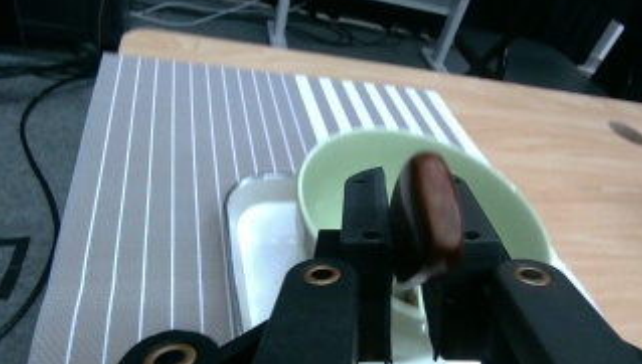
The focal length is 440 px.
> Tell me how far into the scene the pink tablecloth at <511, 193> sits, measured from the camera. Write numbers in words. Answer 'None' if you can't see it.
None
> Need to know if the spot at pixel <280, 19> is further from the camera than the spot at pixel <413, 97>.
yes
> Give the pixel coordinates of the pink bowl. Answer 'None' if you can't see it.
None
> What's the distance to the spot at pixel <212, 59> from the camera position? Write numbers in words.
three hundred ninety-six millimetres
